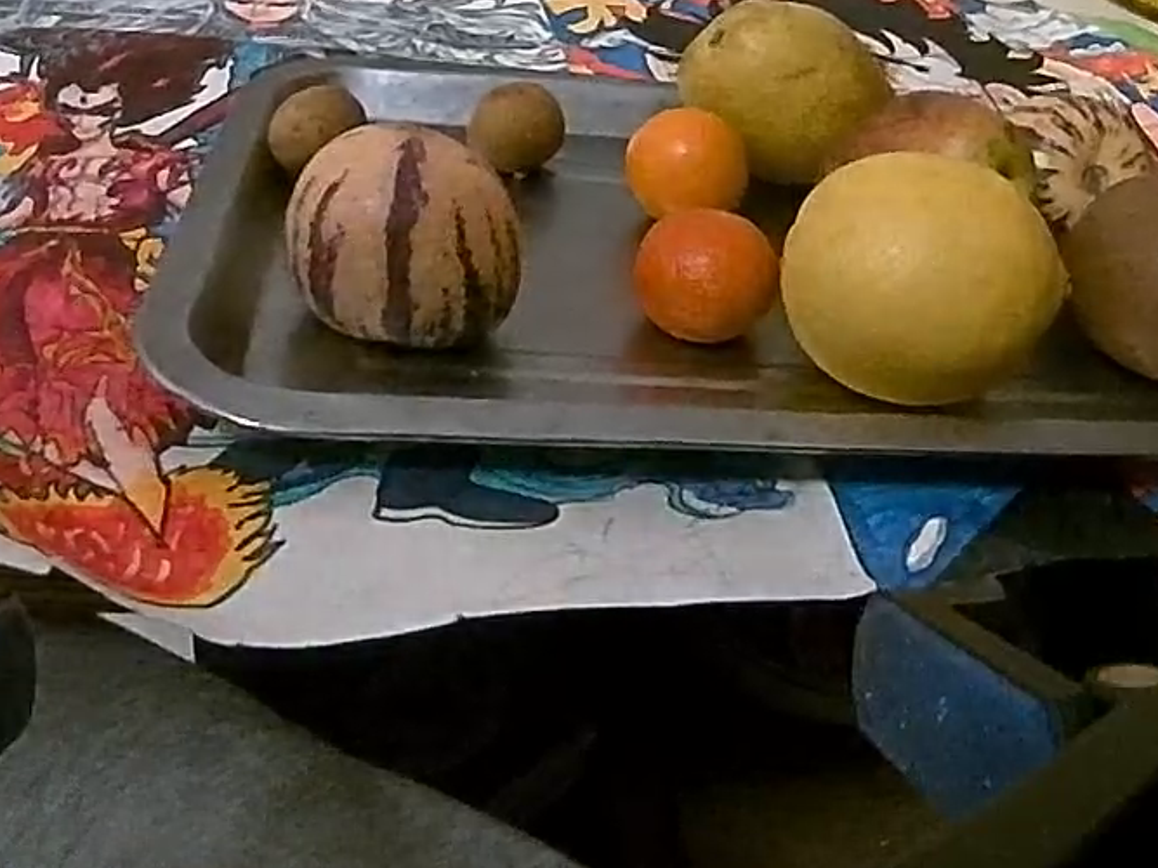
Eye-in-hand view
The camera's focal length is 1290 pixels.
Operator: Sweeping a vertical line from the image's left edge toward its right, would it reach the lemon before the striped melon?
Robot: no
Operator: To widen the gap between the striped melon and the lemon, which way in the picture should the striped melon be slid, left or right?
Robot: left
